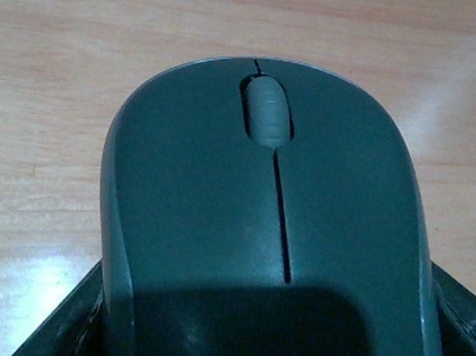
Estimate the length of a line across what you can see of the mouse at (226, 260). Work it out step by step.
Real size ≈ 5.2 cm
Edges: (102, 262), (428, 259)
Size in the image = √((428 − 102)² + (262 − 259)²) = 326 px
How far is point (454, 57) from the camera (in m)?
0.204
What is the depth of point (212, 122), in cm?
9.2
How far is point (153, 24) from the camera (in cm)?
18.0
